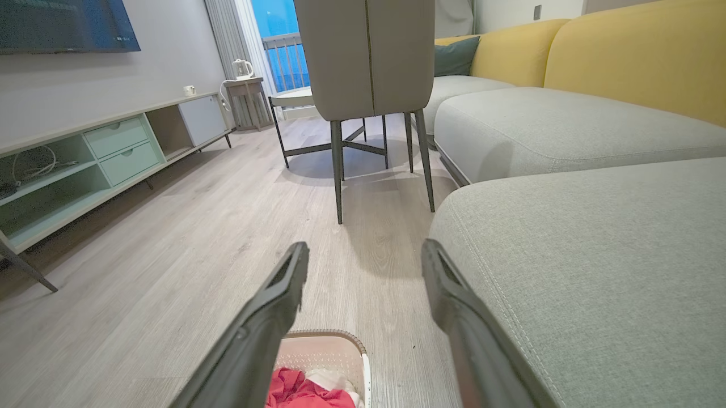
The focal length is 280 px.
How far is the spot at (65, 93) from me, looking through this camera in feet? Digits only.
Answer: 5.3
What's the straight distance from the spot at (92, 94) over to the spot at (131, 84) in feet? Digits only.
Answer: 1.2
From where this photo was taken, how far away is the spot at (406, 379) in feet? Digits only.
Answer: 1.9
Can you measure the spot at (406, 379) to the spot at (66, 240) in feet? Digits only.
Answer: 6.1
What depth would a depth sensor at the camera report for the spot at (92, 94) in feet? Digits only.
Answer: 5.8
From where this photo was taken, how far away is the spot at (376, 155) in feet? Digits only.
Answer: 6.1
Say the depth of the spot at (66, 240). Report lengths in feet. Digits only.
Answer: 4.7
